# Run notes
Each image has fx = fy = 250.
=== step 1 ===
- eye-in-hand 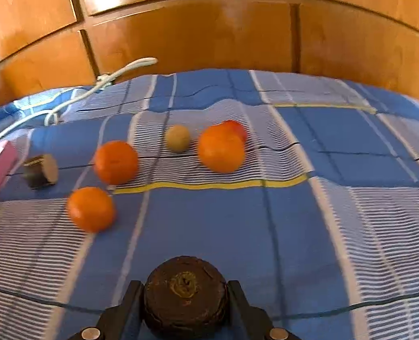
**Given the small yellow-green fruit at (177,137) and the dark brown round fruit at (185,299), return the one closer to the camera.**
the dark brown round fruit

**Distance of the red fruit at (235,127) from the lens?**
around 21.7 centimetres

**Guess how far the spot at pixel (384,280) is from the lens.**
around 11.1 centimetres

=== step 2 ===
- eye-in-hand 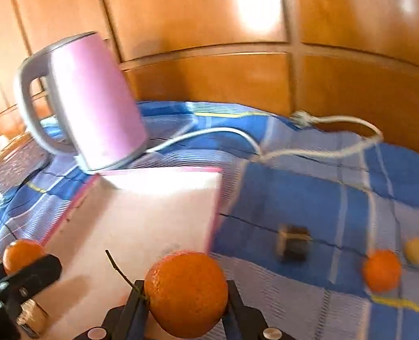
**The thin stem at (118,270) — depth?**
around 21.0 centimetres

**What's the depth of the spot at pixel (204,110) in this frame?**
around 49.5 centimetres

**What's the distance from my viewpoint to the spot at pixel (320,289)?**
around 18.5 centimetres

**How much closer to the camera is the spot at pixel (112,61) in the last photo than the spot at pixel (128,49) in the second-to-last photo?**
6.2 centimetres

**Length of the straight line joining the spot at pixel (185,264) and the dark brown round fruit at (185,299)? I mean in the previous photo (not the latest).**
around 1.8 centimetres

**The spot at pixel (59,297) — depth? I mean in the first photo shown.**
around 11.8 centimetres

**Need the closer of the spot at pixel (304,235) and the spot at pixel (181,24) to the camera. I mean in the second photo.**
the spot at pixel (304,235)

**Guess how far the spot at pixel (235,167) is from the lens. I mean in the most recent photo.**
around 32.3 centimetres

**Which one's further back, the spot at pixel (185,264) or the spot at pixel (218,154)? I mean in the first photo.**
the spot at pixel (218,154)

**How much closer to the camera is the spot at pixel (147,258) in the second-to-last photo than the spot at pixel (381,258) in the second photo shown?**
2.5 centimetres

